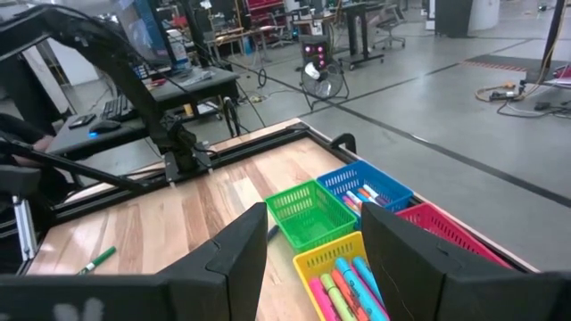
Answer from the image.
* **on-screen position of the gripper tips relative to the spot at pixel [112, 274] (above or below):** above
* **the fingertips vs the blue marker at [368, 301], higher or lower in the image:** higher
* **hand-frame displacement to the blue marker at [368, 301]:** right 4in, then down 9in, then forward 7in
